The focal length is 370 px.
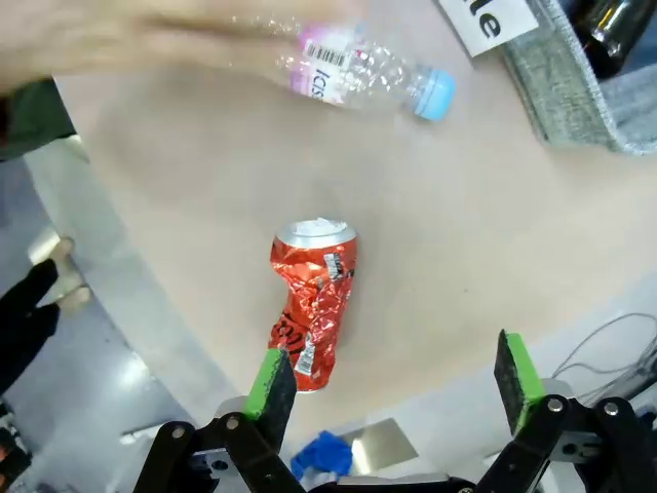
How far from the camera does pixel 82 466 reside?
1.862 meters

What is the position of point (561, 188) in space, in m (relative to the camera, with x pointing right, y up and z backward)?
(0.180, 0.049, -0.246)

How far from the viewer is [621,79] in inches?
7.74

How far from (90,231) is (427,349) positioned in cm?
137.5

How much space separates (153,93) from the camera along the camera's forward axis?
25.7cm

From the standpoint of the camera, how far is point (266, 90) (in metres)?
0.249

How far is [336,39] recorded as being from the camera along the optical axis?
184mm

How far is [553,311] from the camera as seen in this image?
279 mm

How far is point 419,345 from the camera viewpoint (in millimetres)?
303

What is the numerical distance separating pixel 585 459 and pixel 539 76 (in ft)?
0.693

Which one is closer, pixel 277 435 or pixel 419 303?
pixel 277 435

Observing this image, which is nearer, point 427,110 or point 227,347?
point 427,110

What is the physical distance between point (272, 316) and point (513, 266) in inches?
8.00

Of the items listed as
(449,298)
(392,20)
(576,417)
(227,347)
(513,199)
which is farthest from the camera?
(227,347)

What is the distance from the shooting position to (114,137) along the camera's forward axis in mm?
272

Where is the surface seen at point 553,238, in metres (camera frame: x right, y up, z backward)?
(0.180, 0.011, -0.260)

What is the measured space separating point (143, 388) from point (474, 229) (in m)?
1.691

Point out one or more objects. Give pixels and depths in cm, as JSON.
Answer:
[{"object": "plastic bottle", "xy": [364, 75], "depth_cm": 19.5}]
